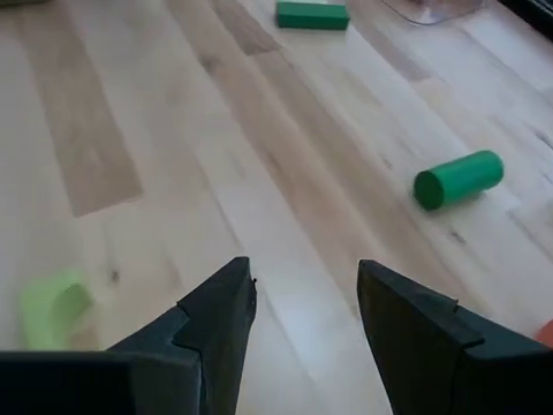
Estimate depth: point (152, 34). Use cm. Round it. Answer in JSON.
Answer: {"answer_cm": 35}
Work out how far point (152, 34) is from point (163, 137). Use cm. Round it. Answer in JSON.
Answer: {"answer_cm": 13}
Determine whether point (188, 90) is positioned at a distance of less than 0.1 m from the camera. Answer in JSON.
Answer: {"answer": false}
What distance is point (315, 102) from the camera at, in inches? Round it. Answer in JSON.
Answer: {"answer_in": 13}
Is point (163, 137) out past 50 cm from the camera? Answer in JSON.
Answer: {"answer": false}
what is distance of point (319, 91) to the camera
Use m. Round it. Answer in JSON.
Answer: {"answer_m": 0.33}
